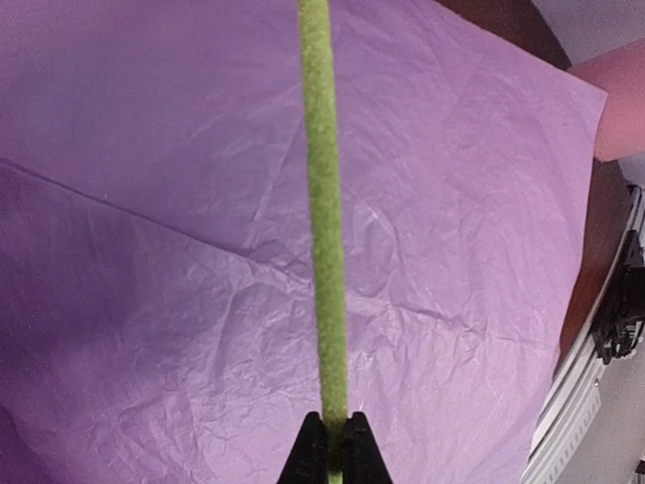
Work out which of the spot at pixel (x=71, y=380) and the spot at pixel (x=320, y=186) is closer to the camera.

The spot at pixel (x=320, y=186).

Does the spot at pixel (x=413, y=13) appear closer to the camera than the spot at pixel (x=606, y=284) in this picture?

Yes.

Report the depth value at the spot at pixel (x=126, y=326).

13.8 centimeters.

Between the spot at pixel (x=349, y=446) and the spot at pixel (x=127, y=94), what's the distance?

18.8 centimeters.

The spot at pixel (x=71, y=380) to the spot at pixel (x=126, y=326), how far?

4.3 centimeters.

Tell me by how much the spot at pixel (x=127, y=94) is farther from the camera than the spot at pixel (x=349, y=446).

7.3 centimeters.

